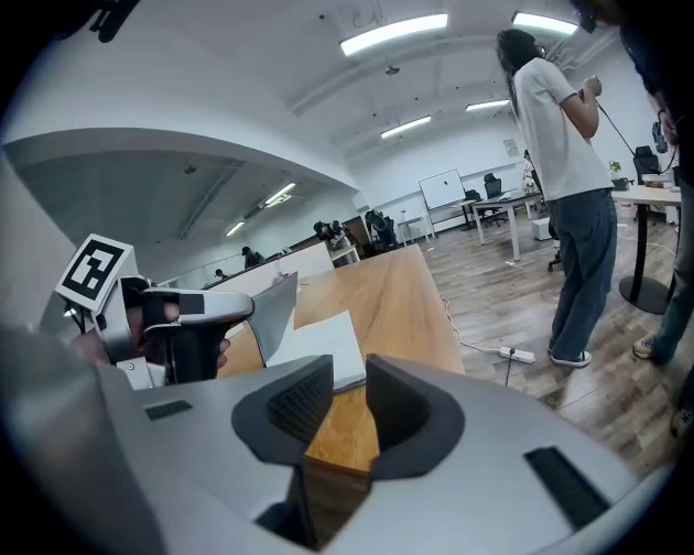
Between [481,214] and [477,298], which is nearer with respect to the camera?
[477,298]

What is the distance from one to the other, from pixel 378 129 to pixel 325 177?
2.23m

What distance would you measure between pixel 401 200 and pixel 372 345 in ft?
16.79

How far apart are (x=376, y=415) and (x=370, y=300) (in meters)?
0.35

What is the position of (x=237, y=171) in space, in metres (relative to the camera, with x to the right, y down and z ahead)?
(-2.445, -2.351, 2.944)

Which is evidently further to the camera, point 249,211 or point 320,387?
point 249,211

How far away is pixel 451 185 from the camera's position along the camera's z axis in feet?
12.74

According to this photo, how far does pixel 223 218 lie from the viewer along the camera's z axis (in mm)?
4592

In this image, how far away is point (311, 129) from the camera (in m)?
2.66

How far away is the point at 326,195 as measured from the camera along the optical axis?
16.360ft

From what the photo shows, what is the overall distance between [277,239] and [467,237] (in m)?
5.66

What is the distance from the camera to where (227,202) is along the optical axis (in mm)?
3984

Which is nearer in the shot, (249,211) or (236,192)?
(236,192)

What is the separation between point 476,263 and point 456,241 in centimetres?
162.2

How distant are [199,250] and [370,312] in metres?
5.99

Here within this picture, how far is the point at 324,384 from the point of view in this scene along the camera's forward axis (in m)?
0.10

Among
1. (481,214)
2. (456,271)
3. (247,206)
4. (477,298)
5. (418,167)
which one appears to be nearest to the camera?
(477,298)

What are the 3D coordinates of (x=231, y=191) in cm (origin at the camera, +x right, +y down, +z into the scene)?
(-306.4, -228.2, 362.6)

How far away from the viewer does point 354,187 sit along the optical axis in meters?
4.24

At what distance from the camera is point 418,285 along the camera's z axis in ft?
1.31

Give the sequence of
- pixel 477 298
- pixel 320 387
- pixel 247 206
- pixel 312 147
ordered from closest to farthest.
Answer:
pixel 320 387, pixel 477 298, pixel 312 147, pixel 247 206

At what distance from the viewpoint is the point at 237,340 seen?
48.5 centimetres

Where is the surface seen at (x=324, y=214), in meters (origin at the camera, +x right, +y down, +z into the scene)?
(-0.738, -2.062, 5.197)
